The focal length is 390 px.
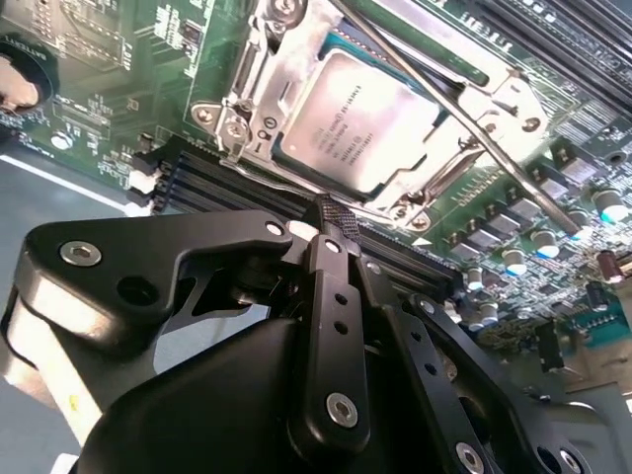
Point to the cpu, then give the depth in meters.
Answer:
(351,124), 0.125 meters

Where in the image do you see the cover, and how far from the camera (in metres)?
(296, 58), 0.112 metres

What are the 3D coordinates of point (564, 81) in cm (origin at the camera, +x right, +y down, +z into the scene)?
(7.1, -4.4, 11.0)

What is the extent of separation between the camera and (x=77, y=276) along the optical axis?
6.5cm

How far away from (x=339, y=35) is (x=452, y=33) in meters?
0.03

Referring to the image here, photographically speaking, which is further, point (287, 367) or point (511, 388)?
point (511, 388)

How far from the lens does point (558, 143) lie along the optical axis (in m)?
0.12

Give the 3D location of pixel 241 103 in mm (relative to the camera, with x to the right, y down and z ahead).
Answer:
(-24, -44, 128)

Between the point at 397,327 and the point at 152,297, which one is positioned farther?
the point at 397,327

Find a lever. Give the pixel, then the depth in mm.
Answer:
(494,149), 121 mm

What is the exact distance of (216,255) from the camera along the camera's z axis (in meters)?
0.09

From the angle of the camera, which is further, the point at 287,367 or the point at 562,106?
the point at 562,106

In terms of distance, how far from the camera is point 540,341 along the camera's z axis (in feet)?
0.66

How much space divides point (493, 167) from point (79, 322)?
0.426 feet

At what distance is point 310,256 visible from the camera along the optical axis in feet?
0.36

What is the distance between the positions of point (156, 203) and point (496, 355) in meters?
0.21

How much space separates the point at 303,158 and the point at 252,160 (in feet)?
0.07

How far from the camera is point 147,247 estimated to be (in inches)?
3.13

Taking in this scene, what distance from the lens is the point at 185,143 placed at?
0.495ft

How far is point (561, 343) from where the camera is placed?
193 millimetres
